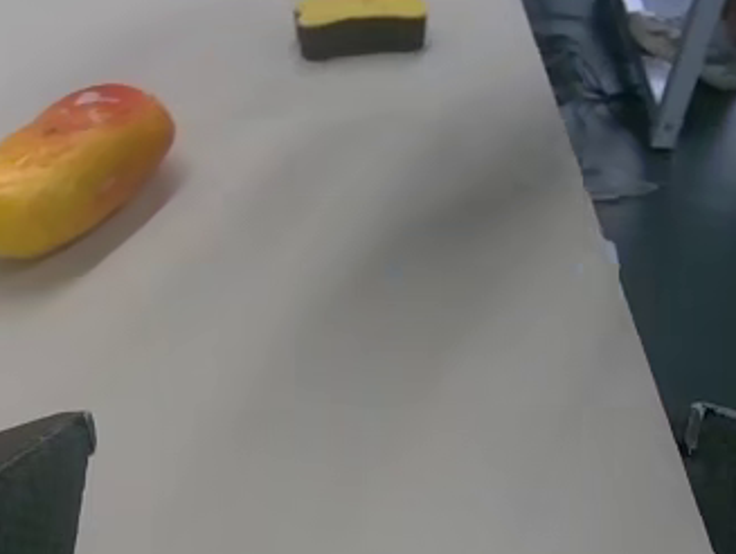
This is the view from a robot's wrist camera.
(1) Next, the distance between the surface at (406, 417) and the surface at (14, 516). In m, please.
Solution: They're about 0.255 m apart.
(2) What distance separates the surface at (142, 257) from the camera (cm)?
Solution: Maybe 38.9 cm.
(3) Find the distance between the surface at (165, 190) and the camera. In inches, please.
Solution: 16.6 in.
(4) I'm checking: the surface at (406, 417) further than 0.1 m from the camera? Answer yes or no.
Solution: Yes.
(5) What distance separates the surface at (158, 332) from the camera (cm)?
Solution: Roughly 35.6 cm from the viewpoint.
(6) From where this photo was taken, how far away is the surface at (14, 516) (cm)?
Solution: I'd say 7.3 cm.
